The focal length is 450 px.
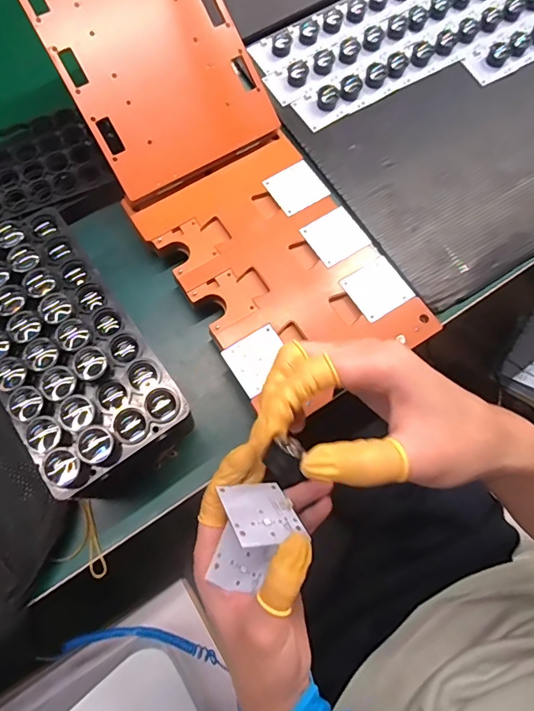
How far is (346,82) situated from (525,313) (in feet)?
2.332

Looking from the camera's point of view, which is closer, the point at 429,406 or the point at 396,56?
the point at 429,406

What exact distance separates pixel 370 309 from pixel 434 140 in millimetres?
227

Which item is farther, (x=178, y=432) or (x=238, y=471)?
(x=178, y=432)

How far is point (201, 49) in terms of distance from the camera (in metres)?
0.380

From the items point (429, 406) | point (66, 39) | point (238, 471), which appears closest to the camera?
point (429, 406)

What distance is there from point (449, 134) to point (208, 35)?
0.881 feet

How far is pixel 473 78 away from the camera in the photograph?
1.666ft

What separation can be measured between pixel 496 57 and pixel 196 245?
400 millimetres

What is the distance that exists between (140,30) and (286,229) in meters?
0.209

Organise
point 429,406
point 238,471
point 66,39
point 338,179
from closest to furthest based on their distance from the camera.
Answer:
point 429,406 < point 238,471 < point 66,39 < point 338,179

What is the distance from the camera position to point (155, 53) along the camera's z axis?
370 mm

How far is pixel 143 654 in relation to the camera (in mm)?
435

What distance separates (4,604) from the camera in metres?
0.318

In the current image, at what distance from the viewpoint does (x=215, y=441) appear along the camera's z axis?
37.9cm

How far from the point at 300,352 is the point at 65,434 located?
15.3cm

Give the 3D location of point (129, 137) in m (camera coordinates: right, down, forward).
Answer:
(-0.118, -0.188, 0.370)

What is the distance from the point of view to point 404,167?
1.524 ft

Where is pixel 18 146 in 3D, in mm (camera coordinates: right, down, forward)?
(-236, -200, 400)

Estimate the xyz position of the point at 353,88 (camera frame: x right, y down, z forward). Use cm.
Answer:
(8.7, -27.8, 47.1)

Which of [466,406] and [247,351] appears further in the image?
[247,351]

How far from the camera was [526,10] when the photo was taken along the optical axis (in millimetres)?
531
